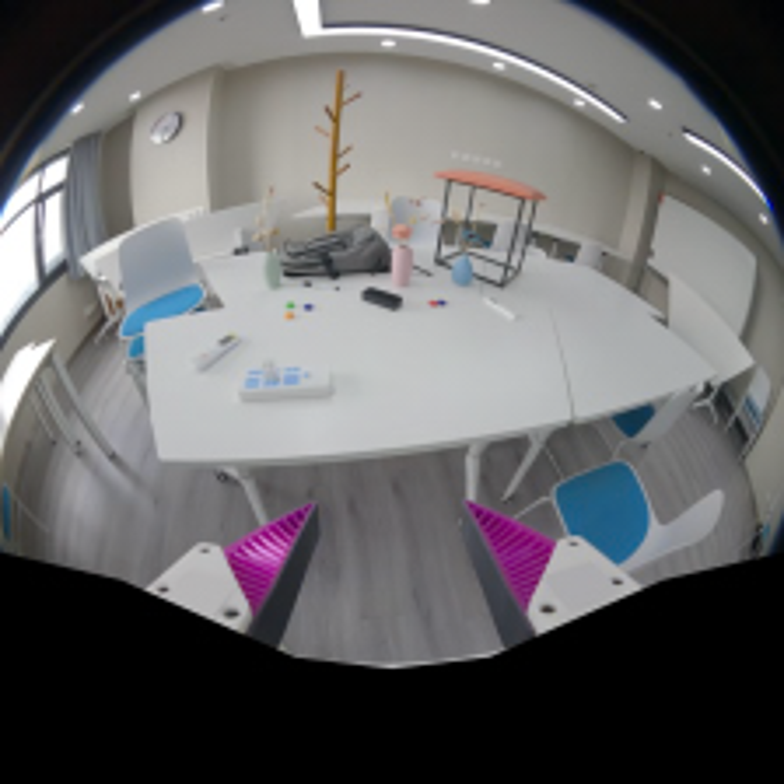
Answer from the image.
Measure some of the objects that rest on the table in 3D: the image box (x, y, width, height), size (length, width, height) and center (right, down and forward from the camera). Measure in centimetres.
- white power strip: [238, 364, 94, 38], [20.8, 7.8, 6.2], [-23.5, -2.8, 65.1] cm

